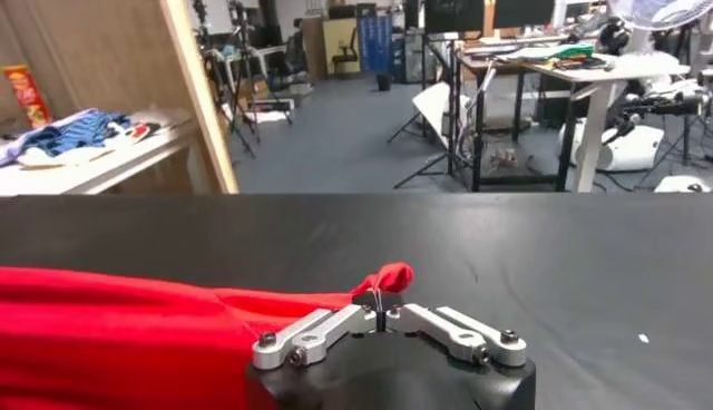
Input: Depth difference? the point at x=293, y=162 vs. the point at x=322, y=255.
1) 6.19 m 2) 2.76 m 3) 4.14 m 4) 1.84 m
Output: 2
Input: how far the point at x=293, y=162 from the point at x=353, y=46
1) 4.49 m 2) 7.94 m
Output: 1
Input: Estimate the camera's range to the point at x=565, y=105.
1) 3.30 m 2) 2.16 m 3) 7.70 m 4) 5.04 m
Output: 1
Input: Find which of the point at x=565, y=379 and the point at x=478, y=177 lies farther from the camera.
1) the point at x=565, y=379 2) the point at x=478, y=177
Output: 2
Input: Which is farther out, the point at x=353, y=46 or the point at x=362, y=256?
1) the point at x=353, y=46 2) the point at x=362, y=256
Output: 1
Input: Calculate the distance from the point at x=362, y=256 to the point at x=565, y=105.
1) 3.59 m 2) 2.35 m
Output: 1
